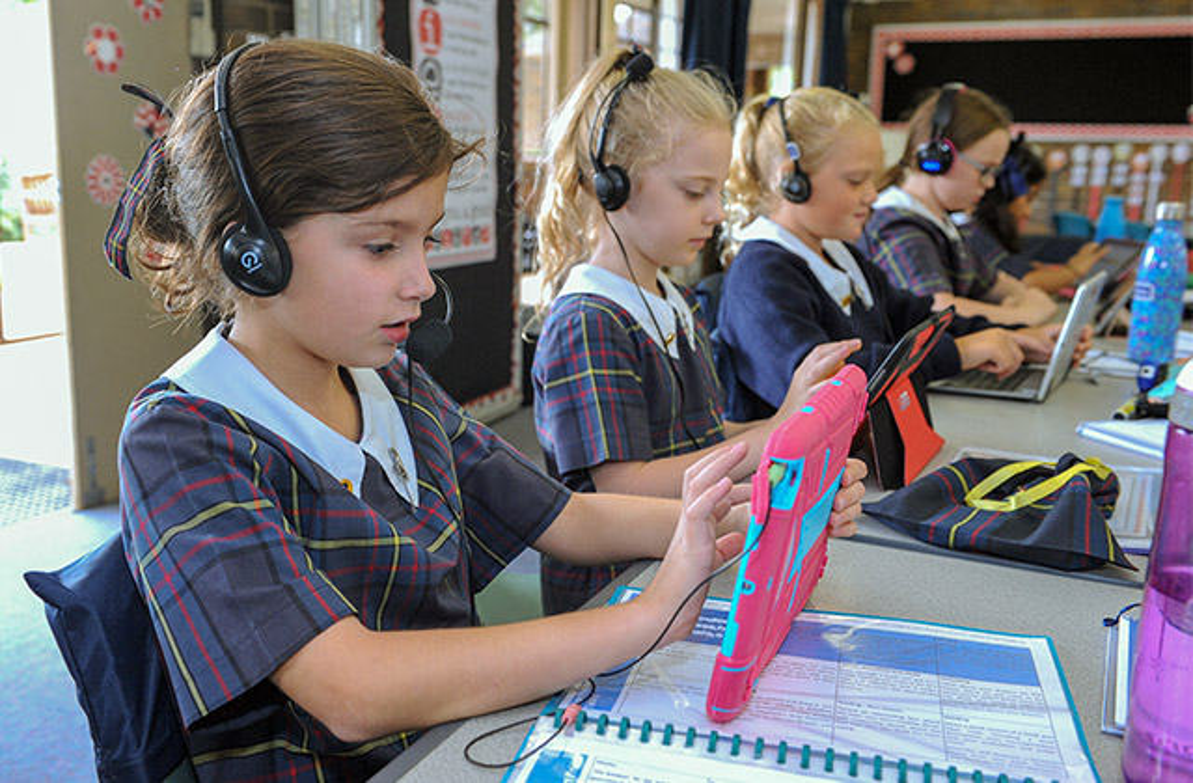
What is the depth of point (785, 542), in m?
0.696
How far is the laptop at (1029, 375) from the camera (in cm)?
198.8
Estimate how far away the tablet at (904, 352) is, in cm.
129.2
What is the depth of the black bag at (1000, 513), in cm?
113.5
